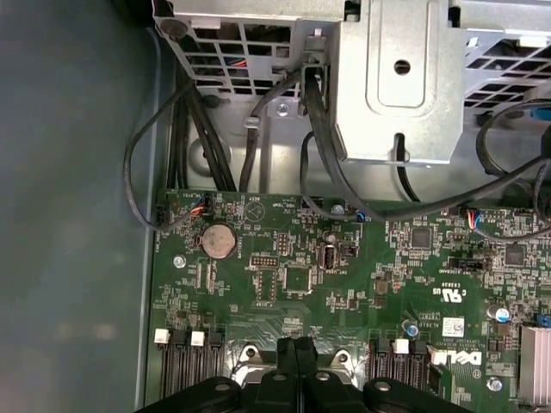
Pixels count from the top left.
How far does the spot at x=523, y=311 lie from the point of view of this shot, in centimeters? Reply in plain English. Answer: Relative to the camera, the spot at x=523, y=311 sits at a depth of 20.5 cm.
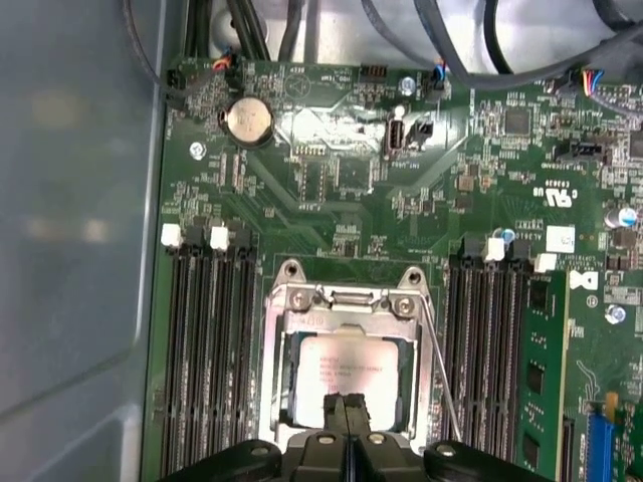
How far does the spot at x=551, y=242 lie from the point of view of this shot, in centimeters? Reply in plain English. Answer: Relative to the camera, the spot at x=551, y=242 sits at a depth of 18.1 cm.
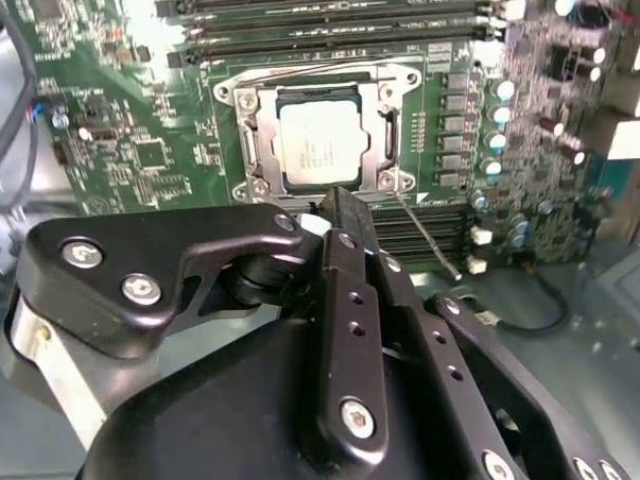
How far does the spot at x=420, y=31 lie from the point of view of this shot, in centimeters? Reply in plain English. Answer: Relative to the camera, the spot at x=420, y=31 sits at a depth of 19.7 cm.
